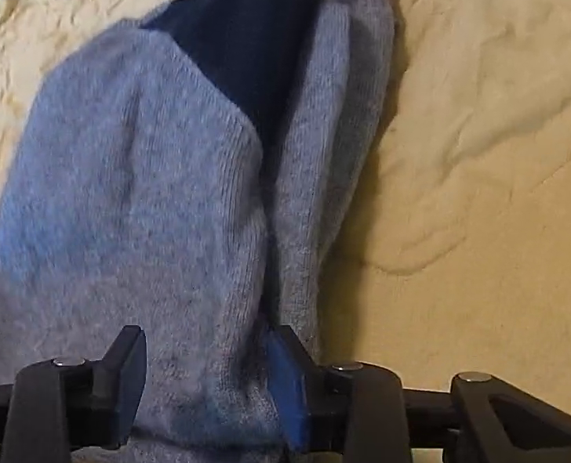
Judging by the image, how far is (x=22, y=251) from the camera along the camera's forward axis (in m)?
0.265

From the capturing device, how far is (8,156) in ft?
1.467

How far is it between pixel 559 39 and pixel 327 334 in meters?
0.148

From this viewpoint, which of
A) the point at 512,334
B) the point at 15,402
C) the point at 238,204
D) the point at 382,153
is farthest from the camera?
the point at 382,153

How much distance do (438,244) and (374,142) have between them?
60mm

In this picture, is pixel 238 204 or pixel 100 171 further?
pixel 100 171

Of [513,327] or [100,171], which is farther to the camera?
[100,171]

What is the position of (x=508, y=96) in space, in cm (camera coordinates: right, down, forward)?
(8.7, -5.0, 20.9)

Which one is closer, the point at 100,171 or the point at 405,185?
the point at 405,185

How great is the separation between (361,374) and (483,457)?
31 millimetres

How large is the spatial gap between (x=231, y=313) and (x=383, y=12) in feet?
0.560

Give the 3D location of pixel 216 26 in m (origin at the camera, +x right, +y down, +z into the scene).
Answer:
(-0.031, -0.095, 0.257)

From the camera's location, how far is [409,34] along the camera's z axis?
0.874ft

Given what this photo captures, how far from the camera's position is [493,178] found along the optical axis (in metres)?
0.193

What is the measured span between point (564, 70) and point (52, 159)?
241mm

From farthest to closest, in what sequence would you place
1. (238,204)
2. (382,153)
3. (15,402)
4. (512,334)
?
(382,153) → (238,204) → (512,334) → (15,402)

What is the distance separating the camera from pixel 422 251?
19.1cm

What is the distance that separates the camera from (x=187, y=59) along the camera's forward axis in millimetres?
257

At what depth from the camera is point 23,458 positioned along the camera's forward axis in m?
0.063

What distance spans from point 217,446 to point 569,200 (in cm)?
12.8

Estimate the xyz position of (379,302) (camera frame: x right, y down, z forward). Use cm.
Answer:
(3.1, 2.3, 18.8)

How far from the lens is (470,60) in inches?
9.09

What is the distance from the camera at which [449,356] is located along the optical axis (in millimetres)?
163
